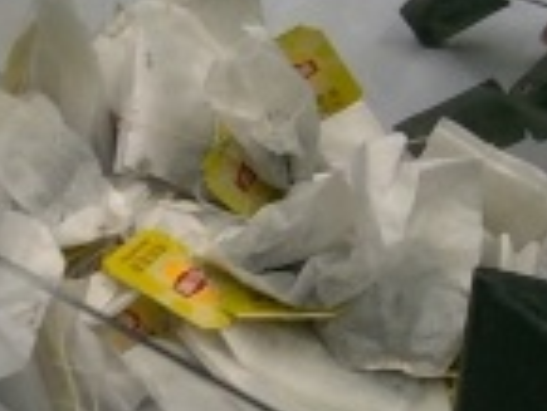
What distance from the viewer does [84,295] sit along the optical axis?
7.46 inches

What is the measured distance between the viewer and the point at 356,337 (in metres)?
0.198

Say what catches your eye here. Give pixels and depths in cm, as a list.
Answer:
- tea bags [224, 250]: 19.5 cm

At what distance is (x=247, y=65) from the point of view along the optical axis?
0.208 m

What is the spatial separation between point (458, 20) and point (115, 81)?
9.2cm

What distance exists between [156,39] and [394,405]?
11.6cm

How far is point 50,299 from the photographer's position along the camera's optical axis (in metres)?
0.169

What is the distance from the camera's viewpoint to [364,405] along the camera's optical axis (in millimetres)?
185

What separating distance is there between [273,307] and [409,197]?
0.129ft

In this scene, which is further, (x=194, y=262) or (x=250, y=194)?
(x=250, y=194)

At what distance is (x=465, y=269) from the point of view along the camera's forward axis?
0.684ft

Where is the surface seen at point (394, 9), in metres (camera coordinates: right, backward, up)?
(0.031, -0.238, 0.053)

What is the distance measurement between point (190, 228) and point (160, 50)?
0.166 ft

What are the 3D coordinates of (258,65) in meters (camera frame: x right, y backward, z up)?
(-0.005, -0.209, 0.034)

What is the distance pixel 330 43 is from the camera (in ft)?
0.821

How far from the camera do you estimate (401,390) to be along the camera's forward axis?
0.638ft

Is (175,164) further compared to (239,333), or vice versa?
(175,164)
